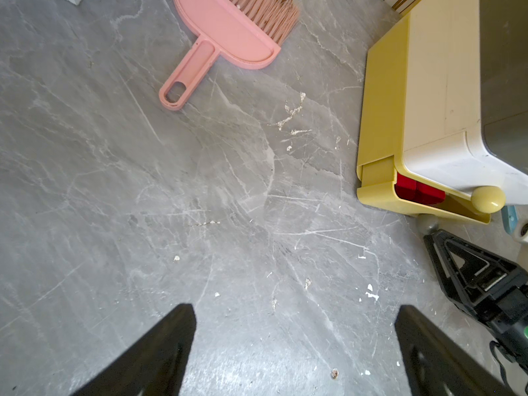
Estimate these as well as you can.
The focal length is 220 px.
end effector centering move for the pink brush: 5.5 cm left, then 12.8 cm up
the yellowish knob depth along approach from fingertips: 14.4 cm
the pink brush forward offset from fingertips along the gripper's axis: 23.5 cm
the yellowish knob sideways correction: 20.7 cm right
